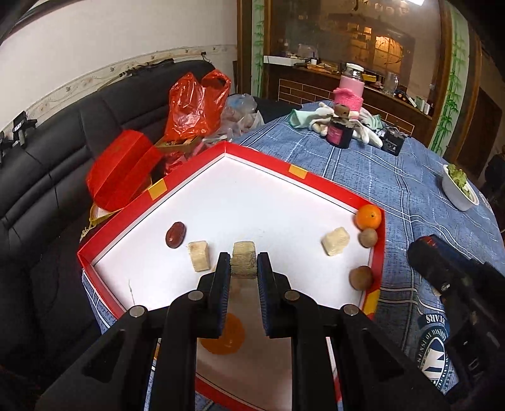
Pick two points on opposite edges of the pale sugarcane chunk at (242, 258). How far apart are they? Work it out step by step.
Physical size ≈ 2.4 cm
Edges: (242, 241), (244, 279)
Apparent size = sqrt((244 - 242)^2 + (279 - 241)^2) = 38 px
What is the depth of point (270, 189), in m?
0.26
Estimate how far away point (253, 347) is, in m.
0.13
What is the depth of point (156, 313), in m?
0.07
